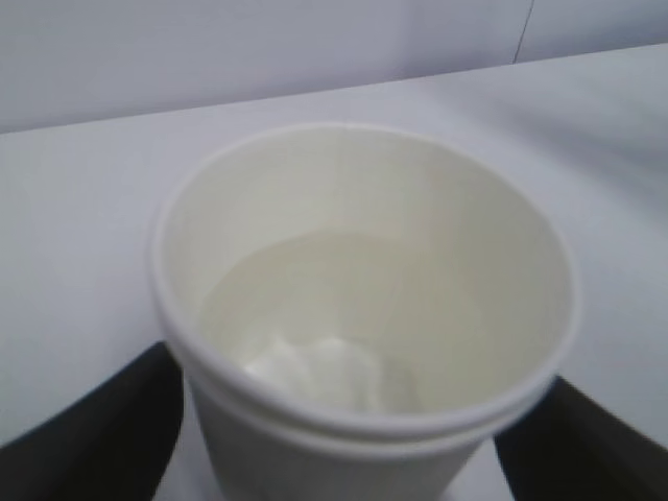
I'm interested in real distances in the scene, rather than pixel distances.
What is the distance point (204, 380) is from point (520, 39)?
1.434 ft

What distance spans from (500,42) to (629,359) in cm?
31.9

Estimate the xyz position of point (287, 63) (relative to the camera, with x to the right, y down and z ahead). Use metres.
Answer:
(-0.031, -0.113, 0.343)

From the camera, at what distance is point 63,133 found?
277 mm

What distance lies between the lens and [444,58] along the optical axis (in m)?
0.412

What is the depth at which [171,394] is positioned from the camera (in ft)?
0.298

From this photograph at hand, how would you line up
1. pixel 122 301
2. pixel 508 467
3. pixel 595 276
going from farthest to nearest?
pixel 595 276 → pixel 122 301 → pixel 508 467

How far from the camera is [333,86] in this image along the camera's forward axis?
373 mm

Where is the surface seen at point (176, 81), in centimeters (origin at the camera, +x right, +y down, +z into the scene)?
(-9.5, -9.1, 31.1)

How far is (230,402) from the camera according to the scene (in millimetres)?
85

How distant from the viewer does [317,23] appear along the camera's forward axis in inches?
13.30

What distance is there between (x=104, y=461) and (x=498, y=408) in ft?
0.202

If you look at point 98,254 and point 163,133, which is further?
point 163,133

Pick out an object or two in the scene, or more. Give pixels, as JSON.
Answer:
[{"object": "cup", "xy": [361, 313]}]

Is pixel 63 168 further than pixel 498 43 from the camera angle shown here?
No

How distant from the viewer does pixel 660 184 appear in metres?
0.302

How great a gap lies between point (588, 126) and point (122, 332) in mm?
323

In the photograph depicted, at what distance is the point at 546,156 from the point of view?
31.5cm
